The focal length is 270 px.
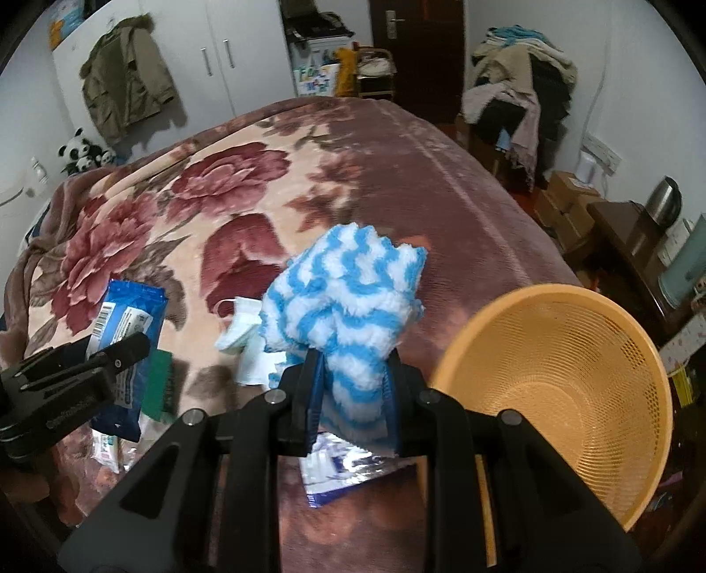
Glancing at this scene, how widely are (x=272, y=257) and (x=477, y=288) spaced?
0.323 m

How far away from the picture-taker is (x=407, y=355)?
31.2 cm

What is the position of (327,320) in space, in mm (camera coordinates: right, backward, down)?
(-9, -114, 17)

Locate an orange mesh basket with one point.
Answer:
[569,392]

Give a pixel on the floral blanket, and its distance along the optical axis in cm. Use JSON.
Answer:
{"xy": [185, 207], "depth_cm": 62.2}

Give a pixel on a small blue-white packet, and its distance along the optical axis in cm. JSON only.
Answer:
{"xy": [344, 472], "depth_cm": 22.9}

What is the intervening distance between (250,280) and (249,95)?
4.800ft

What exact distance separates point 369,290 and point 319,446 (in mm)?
228

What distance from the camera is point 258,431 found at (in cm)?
6.2

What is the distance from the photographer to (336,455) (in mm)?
242

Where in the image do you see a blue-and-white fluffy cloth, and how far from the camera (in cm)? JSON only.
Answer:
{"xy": [344, 304], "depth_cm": 11.1}

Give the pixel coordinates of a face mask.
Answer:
(241, 326)

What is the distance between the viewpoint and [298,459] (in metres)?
0.250

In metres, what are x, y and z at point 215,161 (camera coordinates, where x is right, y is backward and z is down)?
(-0.433, -0.745, -0.388)

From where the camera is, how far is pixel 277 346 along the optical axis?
0.127 meters

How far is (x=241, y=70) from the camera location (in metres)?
1.128

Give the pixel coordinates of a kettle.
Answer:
[664,201]

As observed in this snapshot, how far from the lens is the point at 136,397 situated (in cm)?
13.5

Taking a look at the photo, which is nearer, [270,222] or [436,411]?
[436,411]

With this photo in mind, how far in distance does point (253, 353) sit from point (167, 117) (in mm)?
1743

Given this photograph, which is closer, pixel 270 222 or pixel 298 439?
pixel 298 439

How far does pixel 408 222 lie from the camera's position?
0.444 meters

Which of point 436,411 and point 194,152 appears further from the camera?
point 194,152
